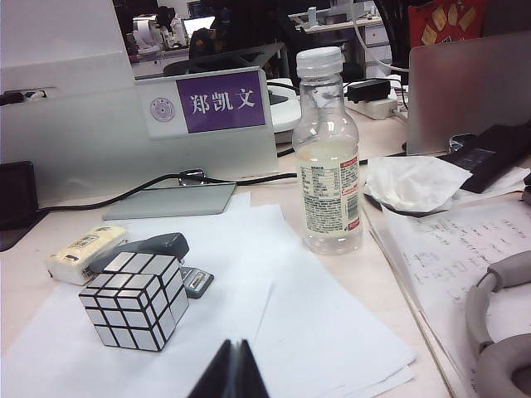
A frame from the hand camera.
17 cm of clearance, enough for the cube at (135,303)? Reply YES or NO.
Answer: YES.
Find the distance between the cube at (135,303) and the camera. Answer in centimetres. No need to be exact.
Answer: The cube at (135,303) sits about 29 cm away.
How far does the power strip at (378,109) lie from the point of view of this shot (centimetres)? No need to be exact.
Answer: Estimated at 81 cm.
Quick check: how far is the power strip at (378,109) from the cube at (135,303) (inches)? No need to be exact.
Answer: Approximately 27 in.
